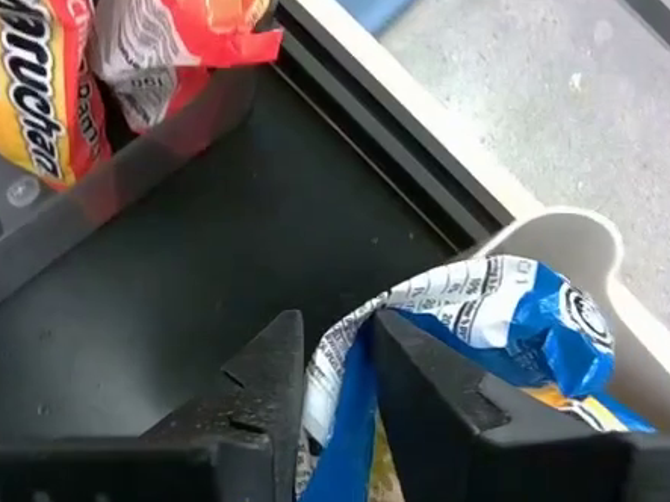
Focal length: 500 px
<question>You're looking through the wrist camera. How would you move to aim straight at the blue-and-yellow packet at 508,324?
A: 1.3 inches left / 0.3 inches up
B: 1.3 inches right / 0.3 inches up</question>
<answer>B</answer>
<question>Report the depth value at the blue-and-yellow packet at 508,324.
A: 4.0 inches
B: 1.4 inches
C: 2.8 inches
D: 2.0 inches</question>
<answer>A</answer>
